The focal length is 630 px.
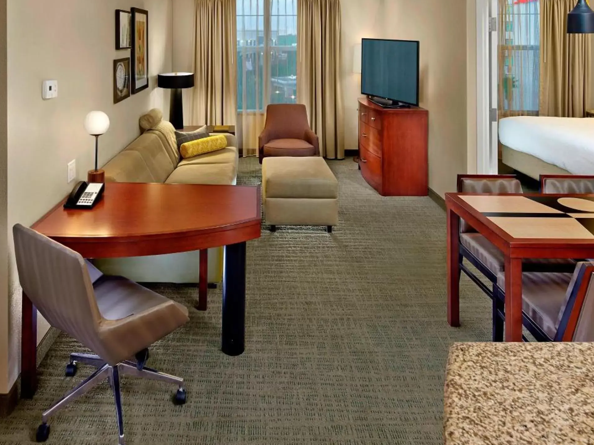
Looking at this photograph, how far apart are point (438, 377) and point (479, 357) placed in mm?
1688

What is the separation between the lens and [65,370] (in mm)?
2985

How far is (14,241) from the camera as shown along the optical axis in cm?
243

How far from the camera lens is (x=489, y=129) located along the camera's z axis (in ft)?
17.2

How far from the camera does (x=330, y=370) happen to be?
9.91ft

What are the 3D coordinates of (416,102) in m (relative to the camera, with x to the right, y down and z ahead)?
(1.24, -1.25, 6.52)

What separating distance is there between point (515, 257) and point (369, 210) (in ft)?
12.1

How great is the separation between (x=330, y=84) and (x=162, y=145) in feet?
11.8

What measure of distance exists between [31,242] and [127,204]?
0.91 metres

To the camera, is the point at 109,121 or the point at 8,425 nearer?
the point at 8,425

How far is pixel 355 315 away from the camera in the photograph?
12.1 feet

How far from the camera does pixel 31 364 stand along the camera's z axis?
108 inches

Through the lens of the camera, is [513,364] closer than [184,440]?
Yes

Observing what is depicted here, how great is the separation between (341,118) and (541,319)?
6.62m

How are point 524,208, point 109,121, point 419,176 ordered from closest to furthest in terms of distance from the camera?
point 524,208 < point 109,121 < point 419,176

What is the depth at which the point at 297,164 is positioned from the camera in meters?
5.84

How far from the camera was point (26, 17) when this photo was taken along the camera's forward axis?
2671 millimetres

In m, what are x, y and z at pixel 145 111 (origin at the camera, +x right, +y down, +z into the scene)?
(-1.55, -1.13, 6.36)

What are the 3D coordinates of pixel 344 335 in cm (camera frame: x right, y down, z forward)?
(26, 61, 341)

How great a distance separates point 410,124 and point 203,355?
4142 mm

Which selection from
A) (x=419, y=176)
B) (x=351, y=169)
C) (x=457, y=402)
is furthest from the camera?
(x=351, y=169)

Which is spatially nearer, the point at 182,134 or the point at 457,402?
the point at 457,402

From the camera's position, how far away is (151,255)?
8.91 ft
